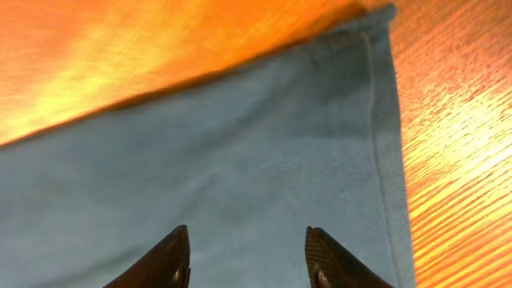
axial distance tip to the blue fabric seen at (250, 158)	2.9 in
